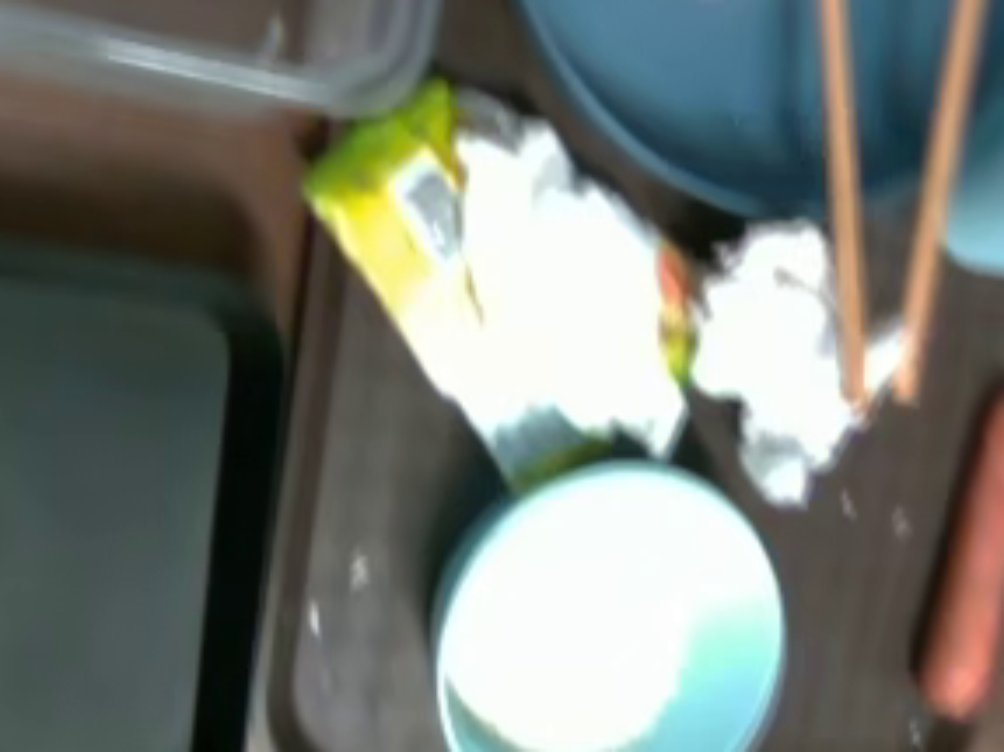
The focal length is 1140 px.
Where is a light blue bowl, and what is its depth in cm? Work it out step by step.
Position in the image: (627, 519)
Opposite edges: (439, 654), (781, 654)
Span in pixels = 781 - 439 = 342 px
Real span ~ 11.8 cm
Distance = focal length * real span / span in pixels = 1140 * 11.8 / 342 = 39.3 cm
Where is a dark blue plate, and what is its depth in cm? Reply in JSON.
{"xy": [690, 71], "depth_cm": 37.8}
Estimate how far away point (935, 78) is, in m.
0.39
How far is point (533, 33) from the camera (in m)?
0.32
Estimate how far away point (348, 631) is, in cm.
37.0
